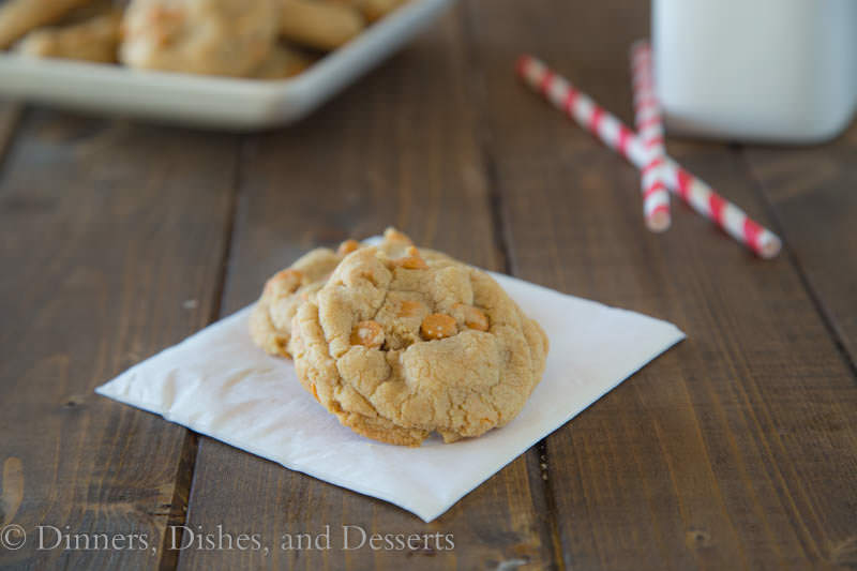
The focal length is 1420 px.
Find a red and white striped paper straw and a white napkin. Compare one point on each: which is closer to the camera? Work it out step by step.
Red and white striped paper straw: at (640, 156), depth ~ 57.8 cm
White napkin: at (370, 467), depth ~ 39.8 cm
Comparison: 39.8 < 57.8
Closer to the camera: white napkin
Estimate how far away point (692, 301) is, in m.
0.48
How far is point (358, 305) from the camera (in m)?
0.42
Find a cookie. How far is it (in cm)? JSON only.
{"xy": [416, 348], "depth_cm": 40.8}
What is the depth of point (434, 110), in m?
0.65
